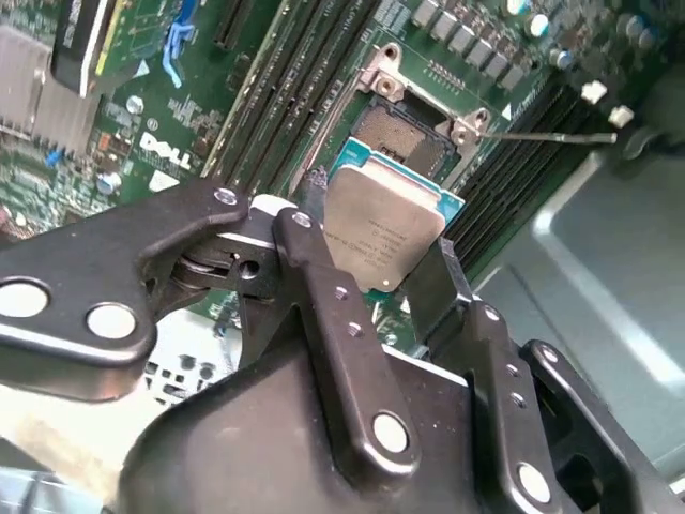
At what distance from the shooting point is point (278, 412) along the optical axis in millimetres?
63

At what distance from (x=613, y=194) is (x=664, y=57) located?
0.068m

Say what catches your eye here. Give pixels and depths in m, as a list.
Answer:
- cpu (384, 225): 0.146 m

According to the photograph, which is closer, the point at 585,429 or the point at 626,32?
the point at 585,429

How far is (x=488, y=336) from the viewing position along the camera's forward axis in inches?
4.28

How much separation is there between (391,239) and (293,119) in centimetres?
9.3

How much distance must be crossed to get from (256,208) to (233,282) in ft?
0.077

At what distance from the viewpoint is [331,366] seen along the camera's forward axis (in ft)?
0.224

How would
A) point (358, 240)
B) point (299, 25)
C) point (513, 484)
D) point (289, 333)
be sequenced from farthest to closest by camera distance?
point (299, 25) → point (358, 240) → point (289, 333) → point (513, 484)

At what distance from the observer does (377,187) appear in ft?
0.454

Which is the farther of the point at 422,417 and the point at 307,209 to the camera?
the point at 307,209

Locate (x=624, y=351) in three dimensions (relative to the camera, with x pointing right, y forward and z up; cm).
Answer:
(11.2, 16.6, -3.9)

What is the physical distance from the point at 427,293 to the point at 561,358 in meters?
0.044

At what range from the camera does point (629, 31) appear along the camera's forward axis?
188mm

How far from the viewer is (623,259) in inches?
7.40

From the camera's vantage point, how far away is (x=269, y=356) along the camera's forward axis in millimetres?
74

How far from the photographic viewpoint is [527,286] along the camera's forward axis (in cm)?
22.7

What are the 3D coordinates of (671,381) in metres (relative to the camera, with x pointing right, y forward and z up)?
(0.116, 0.147, -0.045)
